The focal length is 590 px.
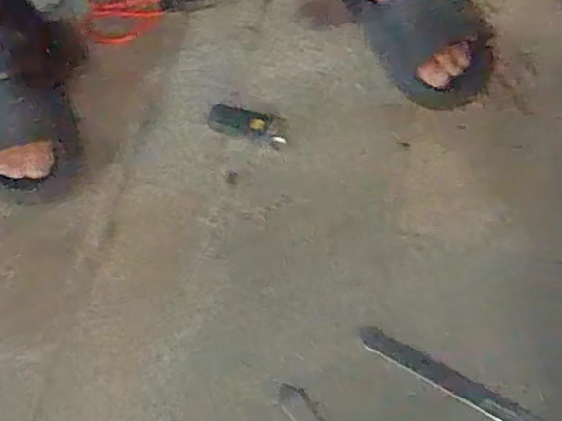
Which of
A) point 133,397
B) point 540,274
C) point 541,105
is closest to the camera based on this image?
point 133,397

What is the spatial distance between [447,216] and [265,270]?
0.206 meters

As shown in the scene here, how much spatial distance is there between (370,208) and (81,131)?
13.48 inches

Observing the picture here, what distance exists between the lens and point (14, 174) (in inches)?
24.81

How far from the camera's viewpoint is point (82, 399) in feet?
1.828

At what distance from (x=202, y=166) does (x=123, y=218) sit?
0.345ft

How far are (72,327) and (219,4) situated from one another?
17.37 inches

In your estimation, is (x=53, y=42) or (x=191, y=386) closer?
(x=191, y=386)

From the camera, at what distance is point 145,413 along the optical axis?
1.810 feet

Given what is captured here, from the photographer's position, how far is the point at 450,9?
712 millimetres

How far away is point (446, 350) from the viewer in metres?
0.595

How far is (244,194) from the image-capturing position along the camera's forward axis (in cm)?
64.7

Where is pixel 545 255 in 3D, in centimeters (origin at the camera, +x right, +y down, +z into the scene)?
(27.5, 4.6, 64.2)

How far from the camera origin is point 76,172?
662 millimetres

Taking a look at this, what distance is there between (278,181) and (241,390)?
225 mm

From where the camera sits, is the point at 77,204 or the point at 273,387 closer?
the point at 273,387

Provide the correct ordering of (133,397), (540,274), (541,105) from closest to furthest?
(133,397), (540,274), (541,105)

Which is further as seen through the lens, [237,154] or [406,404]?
[237,154]

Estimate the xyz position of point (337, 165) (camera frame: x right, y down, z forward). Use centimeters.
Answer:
(6.2, -5.0, 66.7)

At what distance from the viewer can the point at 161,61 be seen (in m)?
0.720

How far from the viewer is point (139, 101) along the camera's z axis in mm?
702

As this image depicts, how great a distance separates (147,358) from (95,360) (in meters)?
0.052

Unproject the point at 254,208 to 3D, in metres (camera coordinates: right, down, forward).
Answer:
(-0.029, -0.003, 0.642)
